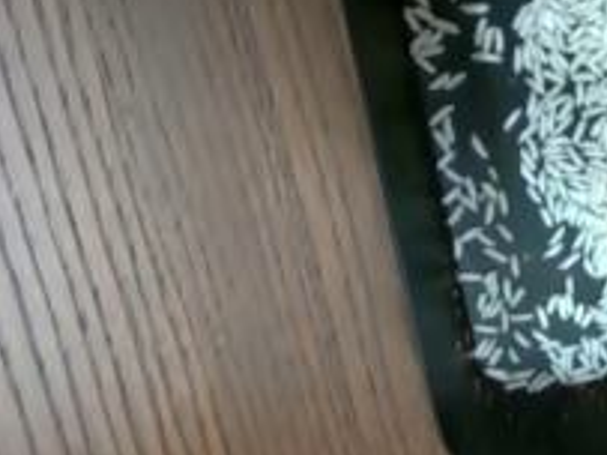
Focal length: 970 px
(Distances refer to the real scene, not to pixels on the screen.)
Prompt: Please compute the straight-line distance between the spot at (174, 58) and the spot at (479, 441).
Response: The distance is about 12.4cm.

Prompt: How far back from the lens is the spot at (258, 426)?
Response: That's 27.2cm.

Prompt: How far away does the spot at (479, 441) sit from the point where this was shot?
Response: Close to 25.6cm.

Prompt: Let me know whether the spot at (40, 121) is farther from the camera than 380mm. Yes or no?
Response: No.

